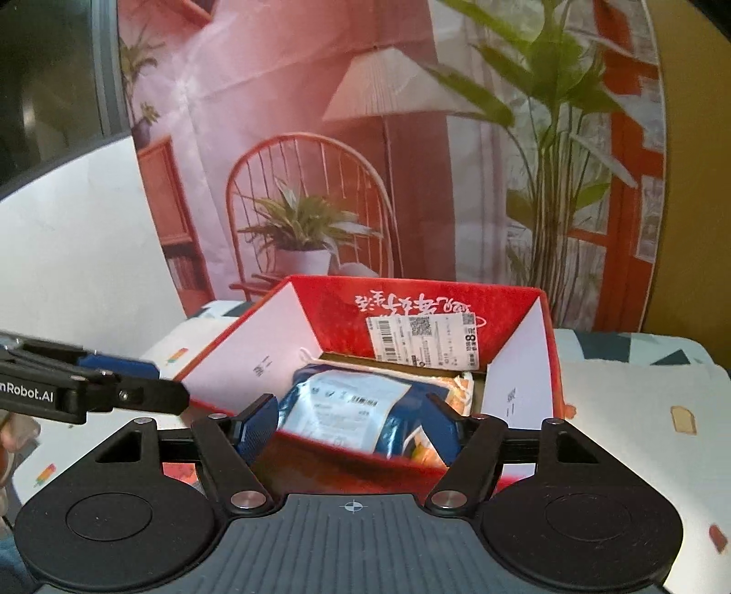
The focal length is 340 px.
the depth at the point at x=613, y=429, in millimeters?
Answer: The range from the camera to the point at x=613, y=429 is 286 mm.
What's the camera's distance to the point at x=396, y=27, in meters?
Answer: From the lens, the point at x=396, y=27 is about 0.418 m away.
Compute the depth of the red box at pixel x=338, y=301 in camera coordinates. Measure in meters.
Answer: The camera is separated from the red box at pixel x=338, y=301 by 0.425 m.
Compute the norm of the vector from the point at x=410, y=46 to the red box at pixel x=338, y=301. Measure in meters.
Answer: The straight-line distance between the point at x=410, y=46 and the red box at pixel x=338, y=301 is 0.450 m.
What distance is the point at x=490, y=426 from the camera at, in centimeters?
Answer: The estimated depth of the point at x=490, y=426 from the camera is 8.5 cm.
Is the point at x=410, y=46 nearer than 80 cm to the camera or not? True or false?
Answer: true
